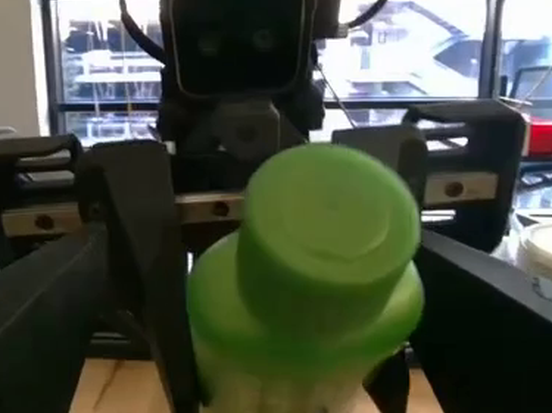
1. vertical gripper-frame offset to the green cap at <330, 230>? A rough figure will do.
1 inch up
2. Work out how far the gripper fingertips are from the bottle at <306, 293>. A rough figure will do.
About 2 inches
